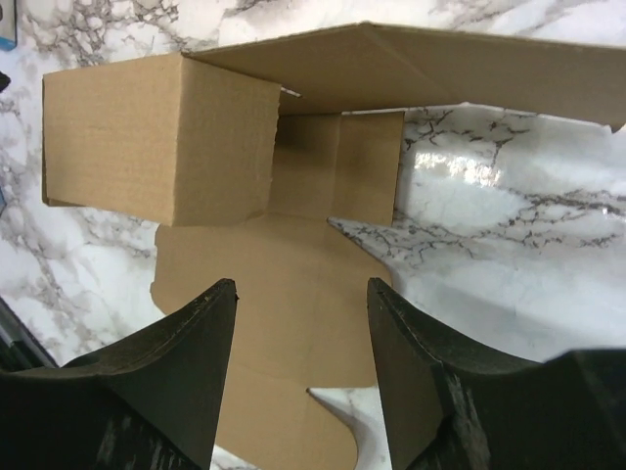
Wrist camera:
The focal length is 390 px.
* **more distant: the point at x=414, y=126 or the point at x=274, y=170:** point at x=274, y=170
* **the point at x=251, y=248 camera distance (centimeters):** 24.7
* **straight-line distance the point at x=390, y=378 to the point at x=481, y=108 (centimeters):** 13.0
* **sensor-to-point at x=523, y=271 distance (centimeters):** 16.5
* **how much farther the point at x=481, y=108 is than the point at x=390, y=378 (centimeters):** 6.9
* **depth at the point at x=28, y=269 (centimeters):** 42.8
